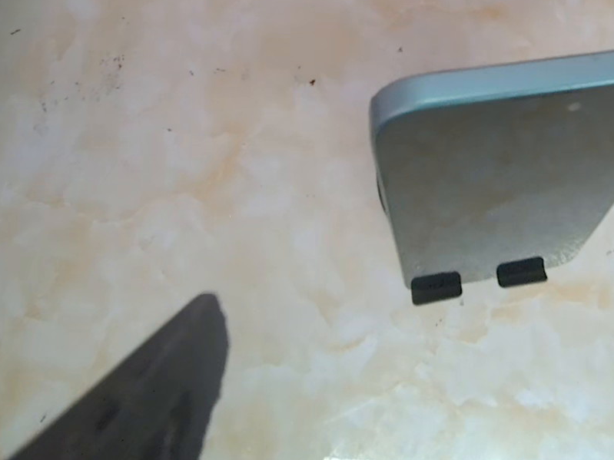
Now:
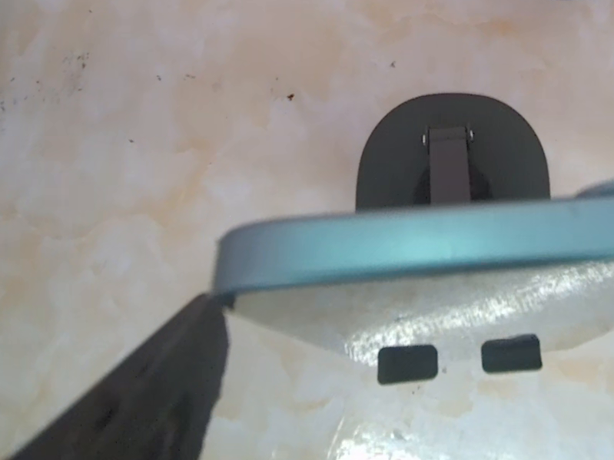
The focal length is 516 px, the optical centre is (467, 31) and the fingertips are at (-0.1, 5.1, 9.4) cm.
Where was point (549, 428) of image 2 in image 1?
[553, 343]
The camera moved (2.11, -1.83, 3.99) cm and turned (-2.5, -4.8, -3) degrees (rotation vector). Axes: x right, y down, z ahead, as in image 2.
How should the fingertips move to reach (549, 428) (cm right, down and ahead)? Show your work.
In image 1: (553, 343)
Lens distortion: small
With the camera's turn undone = (553, 343) rotated by (2.5, 4.8, 3) degrees = (580, 323)
Disparity in y = 323 - 428 = -105 px
Pixels from centre = 323 - 31 = 292 px
Depth = (focal length × move down - pixels from centre × move ahead) / disparity = (516 × (-1.83) - 292 × 3.99) / (-105) = (-944.28 - 1165.08) / (-105) = -2109.36 / (-105) = 20.1 cm
Right of the camera ≈ 3.2 cm
Down from the camera ≈ 14.5 cm
From the fingertips = (right, down, depth) - fingertips = (3.2, 14.5, 20.1) - (-0.1, 5.1, 9.4) = (3.3, 9.4, 10.7) cm
Between the fingers? no
